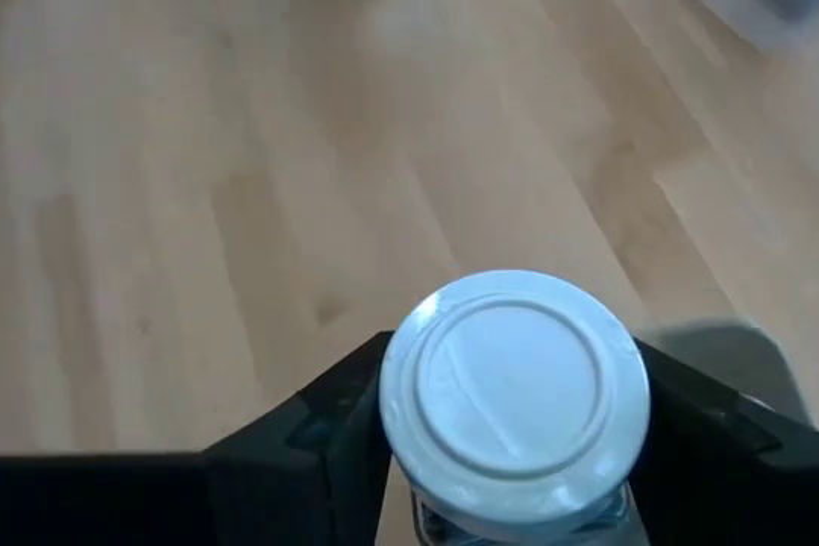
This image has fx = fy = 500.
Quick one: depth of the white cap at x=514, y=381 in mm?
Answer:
81 millimetres
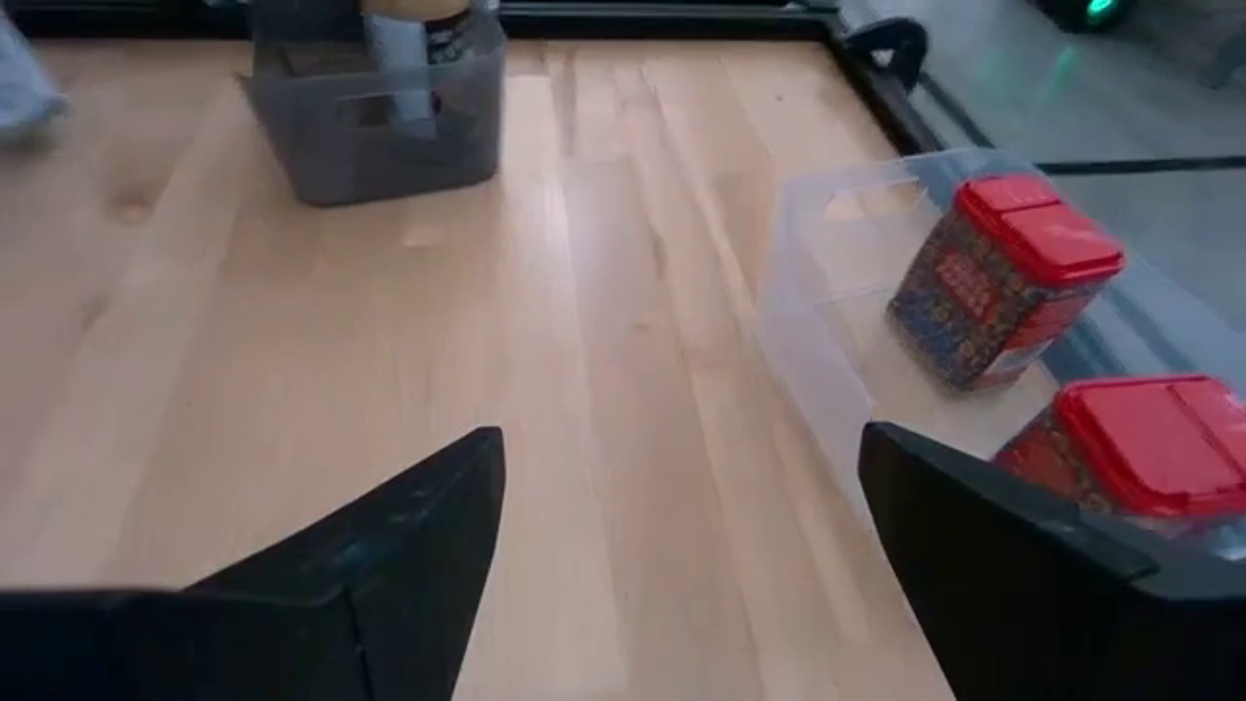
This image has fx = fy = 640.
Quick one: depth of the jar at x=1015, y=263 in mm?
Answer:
265 millimetres
